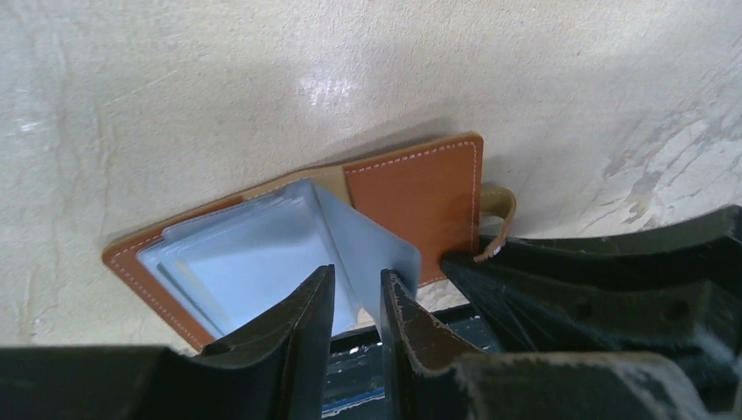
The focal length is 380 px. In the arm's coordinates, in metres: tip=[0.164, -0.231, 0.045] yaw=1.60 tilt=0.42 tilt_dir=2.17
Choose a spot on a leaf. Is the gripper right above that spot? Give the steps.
Leaf: pixel (371, 241)
Going straight down, the gripper lands at: (334, 228)
Error right in the image ~ 0.013 m
Error up in the image ~ -0.001 m
Image right, in the arm's axes = (cos(yaw), sin(yaw)) = (cos(1.60), sin(1.60)) = (-0.029, 1.000)
Image up, in the arm's axes = (-sin(yaw), cos(yaw)) = (-1.000, -0.029)
Move = error right * image right + error up * image up = 0.013 * (-0.029, 1.000) + (-0.001) * (-1.000, -0.029) = (0.001, 0.013) m
Target = tip + move = (0.164, -0.231) + (0.001, 0.013) = (0.165, -0.218) m
Length of the move = sqrt(0.001**2 + 0.013**2) = 0.013 m
Lined up (within 0.02 m)? 0.013 < 0.02, so yes
